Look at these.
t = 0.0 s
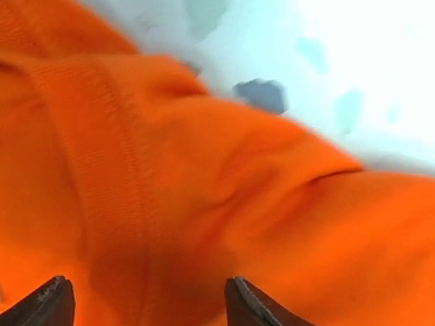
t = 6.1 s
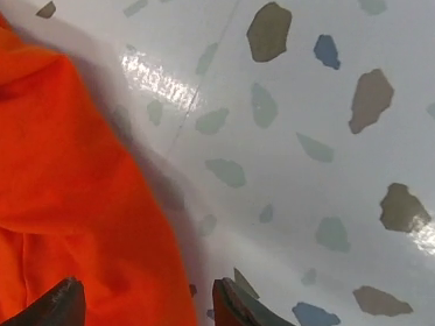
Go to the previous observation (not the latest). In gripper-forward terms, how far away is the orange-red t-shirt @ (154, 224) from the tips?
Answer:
0.020 m.
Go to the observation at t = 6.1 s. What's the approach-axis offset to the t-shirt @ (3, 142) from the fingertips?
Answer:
0.058 m.
